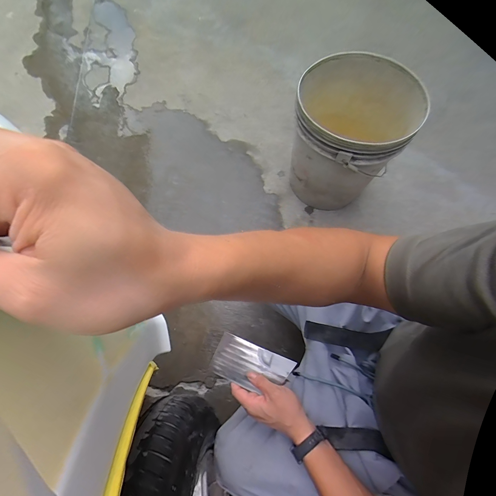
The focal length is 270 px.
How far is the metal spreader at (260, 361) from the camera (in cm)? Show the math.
Edge pixels: (215, 351), (286, 382)
True size: about 14.1 cm
Apparent size = sqrt((286 - 215)^2 + (382 - 351)^2) = 77 px
Distance from the camera = focal length * true size / apparent size = 270 * 14.1 / 77 = 49.4 cm
